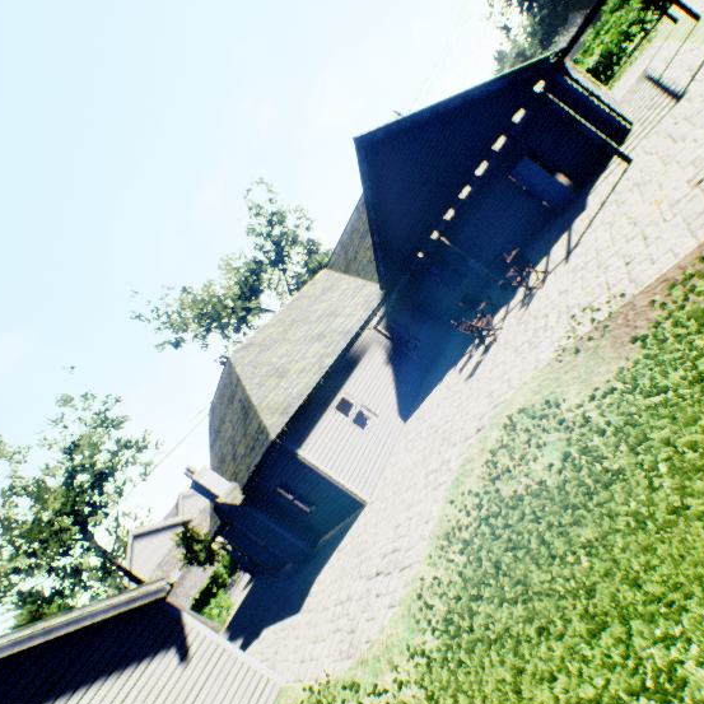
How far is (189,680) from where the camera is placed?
830 centimetres

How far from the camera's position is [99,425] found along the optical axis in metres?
29.6

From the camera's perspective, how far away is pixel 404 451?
12422 millimetres

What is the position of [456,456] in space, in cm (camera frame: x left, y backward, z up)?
(-218, -832, -218)

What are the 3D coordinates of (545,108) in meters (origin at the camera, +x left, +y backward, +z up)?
(-6.32, -13.23, 7.90)

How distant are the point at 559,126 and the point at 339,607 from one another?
1550cm

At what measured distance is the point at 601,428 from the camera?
182 inches

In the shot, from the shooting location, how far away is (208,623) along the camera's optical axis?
23.5 metres

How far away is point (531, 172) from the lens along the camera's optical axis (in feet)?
46.0

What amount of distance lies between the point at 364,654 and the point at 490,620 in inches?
125

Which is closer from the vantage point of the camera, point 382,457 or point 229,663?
point 229,663

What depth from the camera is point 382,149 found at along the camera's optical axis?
16151 millimetres

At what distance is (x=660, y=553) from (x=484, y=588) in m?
2.21

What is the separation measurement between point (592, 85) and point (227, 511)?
75.0 feet

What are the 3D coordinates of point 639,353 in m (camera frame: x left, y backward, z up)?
(-3.58, -4.91, -0.02)

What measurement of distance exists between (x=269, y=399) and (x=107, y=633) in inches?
297

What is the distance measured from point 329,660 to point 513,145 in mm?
15792

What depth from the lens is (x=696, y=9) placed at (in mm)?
15496

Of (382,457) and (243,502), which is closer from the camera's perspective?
(382,457)

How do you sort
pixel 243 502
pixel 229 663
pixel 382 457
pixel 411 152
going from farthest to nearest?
pixel 411 152
pixel 243 502
pixel 382 457
pixel 229 663

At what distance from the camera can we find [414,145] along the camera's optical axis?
51.1 ft

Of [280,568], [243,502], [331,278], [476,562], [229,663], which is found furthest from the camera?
[331,278]

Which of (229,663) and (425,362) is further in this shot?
(425,362)
